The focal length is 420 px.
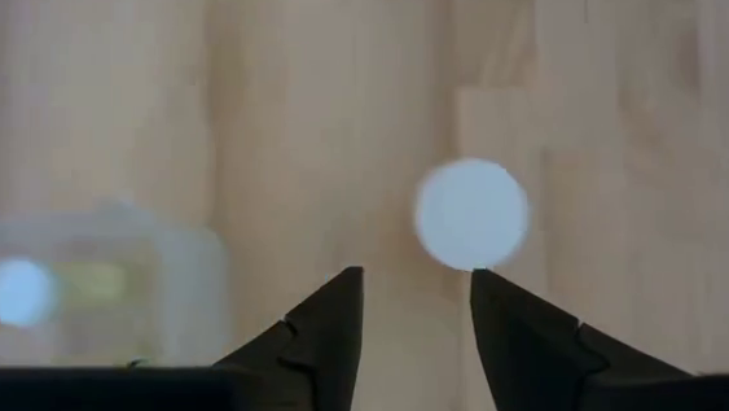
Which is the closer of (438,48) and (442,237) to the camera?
(442,237)

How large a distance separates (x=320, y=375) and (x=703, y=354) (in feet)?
0.91

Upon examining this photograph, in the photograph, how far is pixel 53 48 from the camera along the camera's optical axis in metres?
0.25

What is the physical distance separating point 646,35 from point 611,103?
46mm

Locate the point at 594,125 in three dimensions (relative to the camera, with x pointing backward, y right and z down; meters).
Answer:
(-0.241, 0.136, -0.047)

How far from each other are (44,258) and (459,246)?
0.756 ft

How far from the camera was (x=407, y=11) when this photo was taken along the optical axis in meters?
0.25

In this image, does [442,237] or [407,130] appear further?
[407,130]

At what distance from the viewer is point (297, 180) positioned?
243mm

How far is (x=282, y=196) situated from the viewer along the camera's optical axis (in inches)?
9.55

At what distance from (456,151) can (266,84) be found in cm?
11.6

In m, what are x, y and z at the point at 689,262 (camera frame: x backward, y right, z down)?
(-0.236, 0.193, 0.034)

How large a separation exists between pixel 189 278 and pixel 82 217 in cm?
7.0

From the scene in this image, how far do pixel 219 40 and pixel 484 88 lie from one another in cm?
15.6

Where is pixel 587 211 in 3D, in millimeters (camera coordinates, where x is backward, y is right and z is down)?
(-239, 131, 4)

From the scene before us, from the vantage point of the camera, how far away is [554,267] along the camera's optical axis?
0.780 ft

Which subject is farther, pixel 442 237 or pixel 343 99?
pixel 343 99

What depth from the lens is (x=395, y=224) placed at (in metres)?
0.24

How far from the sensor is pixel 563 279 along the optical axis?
0.778 feet

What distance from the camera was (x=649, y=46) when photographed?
242 mm

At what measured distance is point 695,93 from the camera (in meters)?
0.24
